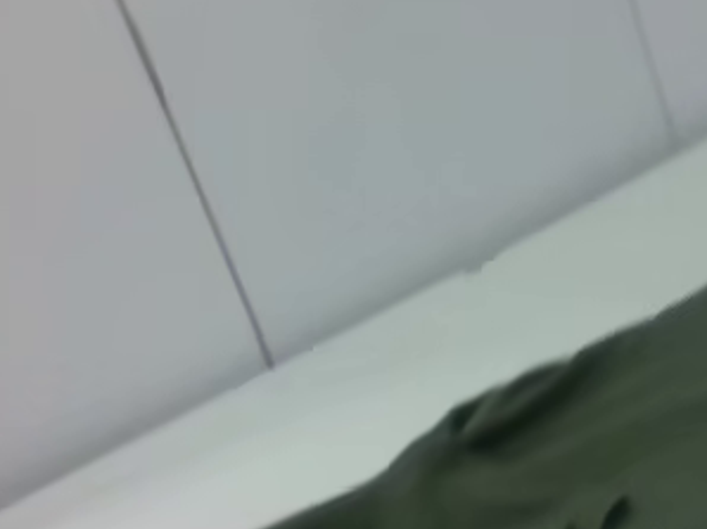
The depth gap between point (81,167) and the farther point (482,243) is 14 centimetres.
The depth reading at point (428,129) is 102 centimetres.
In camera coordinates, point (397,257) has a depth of 102 centimetres.
